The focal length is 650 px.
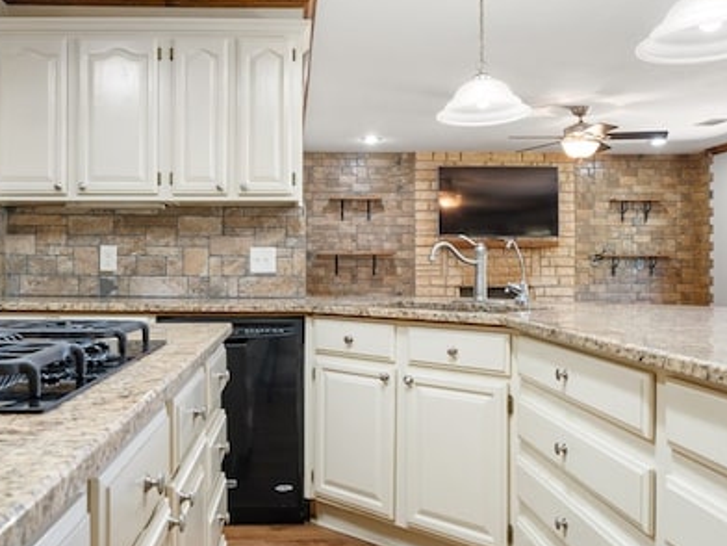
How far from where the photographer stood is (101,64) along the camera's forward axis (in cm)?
277

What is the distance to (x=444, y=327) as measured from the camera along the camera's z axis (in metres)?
2.23

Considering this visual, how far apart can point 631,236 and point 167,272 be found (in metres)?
6.39

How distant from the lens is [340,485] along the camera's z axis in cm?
254

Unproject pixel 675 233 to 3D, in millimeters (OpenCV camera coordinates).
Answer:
(3596, -468, 7948)

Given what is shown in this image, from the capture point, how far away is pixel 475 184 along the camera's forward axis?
24.6ft

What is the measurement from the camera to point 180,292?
3051 mm

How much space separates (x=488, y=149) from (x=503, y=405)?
223 inches

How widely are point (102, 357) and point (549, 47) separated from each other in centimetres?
365

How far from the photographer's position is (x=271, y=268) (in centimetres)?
311

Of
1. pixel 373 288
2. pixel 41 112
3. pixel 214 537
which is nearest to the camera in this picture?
pixel 214 537

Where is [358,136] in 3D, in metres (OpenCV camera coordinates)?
(-0.06, -1.39, 6.62)

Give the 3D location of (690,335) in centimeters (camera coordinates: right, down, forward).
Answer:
(73, 14, 154)

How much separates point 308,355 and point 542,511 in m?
1.07

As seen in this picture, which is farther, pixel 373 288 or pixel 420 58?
pixel 373 288

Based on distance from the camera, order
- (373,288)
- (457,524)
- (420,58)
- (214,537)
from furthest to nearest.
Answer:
(373,288) > (420,58) > (457,524) > (214,537)

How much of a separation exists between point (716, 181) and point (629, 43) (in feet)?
14.1

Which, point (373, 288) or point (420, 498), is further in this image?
point (373, 288)

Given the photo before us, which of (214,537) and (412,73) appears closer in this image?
(214,537)

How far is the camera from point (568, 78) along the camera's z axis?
4.69 meters

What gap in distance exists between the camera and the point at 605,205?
790 cm

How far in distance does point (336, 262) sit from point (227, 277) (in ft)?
15.0

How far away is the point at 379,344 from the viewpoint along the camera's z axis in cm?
241
